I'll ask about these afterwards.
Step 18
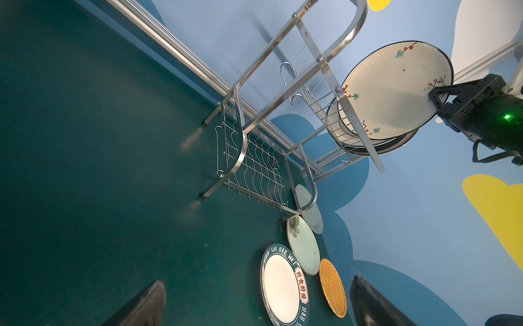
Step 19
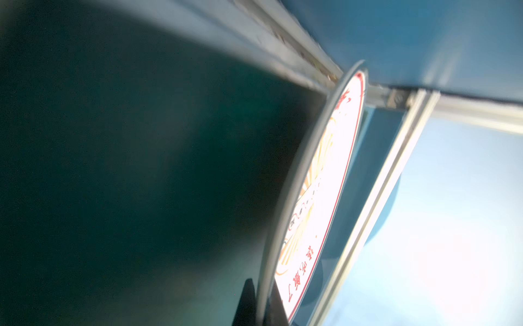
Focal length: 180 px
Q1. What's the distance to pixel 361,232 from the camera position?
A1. 38.9 cm.

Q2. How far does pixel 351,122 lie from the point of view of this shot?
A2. 13.2 cm.

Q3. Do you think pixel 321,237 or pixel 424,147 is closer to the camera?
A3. Pixel 321,237.

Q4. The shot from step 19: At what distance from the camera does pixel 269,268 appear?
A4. 7.2 cm.

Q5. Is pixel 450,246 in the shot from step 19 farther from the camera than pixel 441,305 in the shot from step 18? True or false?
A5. False.

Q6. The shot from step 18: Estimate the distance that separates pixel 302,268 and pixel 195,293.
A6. 36.4 cm.

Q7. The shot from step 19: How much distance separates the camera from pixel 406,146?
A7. 30.9 cm.

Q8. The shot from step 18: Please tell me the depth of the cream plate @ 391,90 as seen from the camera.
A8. 38.8 cm.

